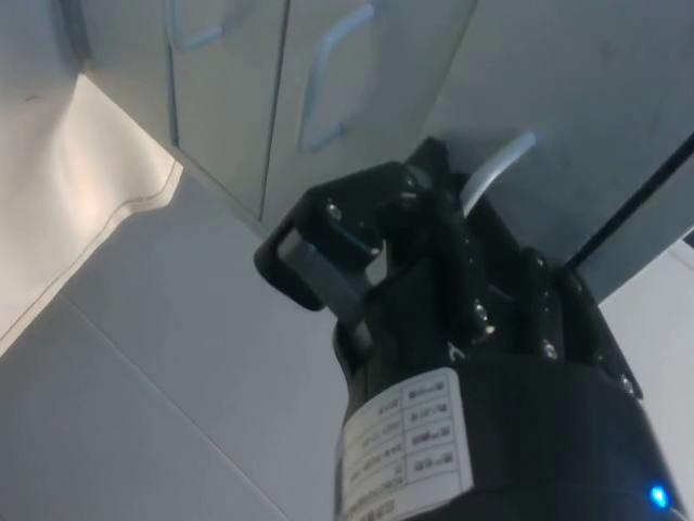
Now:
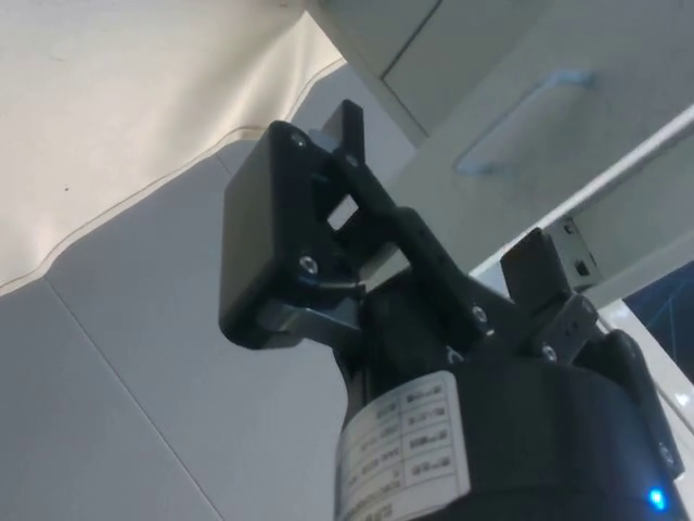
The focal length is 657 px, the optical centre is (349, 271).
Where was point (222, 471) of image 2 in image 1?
[305, 497]
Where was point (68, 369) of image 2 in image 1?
[143, 419]
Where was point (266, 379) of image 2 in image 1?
[331, 395]
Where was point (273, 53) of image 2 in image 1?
[81, 136]
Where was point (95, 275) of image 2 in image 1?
[148, 322]
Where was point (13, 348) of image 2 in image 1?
[91, 409]
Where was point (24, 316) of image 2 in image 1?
[94, 376]
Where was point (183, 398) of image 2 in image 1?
[253, 429]
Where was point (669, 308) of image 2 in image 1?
out of view
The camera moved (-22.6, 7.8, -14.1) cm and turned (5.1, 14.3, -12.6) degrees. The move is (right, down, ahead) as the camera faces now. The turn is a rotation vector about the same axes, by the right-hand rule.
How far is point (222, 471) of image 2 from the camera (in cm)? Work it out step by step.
Same point in image 1: (305, 497)
Lens distortion: small
Without the rotation = (305, 497) rotated by (-5.1, -14.3, 12.6) degrees = (69, 545)
Parallax in x = 69 - 222 = -153 px
Pixels from centre = 69 - 349 = -280 px
Depth = (focal length · move right - pixels from centre · move ahead) / parallax = (657 · (-22.6) - (-280) · (-14.1)) / (-153) = (-14848.2 - 3948) / (-153) = -18796.2 / (-153) = 122.9 cm
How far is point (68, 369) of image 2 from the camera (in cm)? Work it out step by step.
Same point in image 1: (143, 419)
Lens distortion: small
Without the rotation = (143, 419) rotated by (-5.1, -14.3, 12.6) degrees = (-104, 429)
Parallax in x = -104 - 68 = -172 px
Pixels from centre = -104 - 349 = -453 px
Depth = (focal length · move right - pixels from centre · move ahead) / parallax = (657 · (-22.6) - (-453) · (-14.1)) / (-172) = (-14848.2 - 6387.3) / (-172) = -21235.5 / (-172) = 123.5 cm
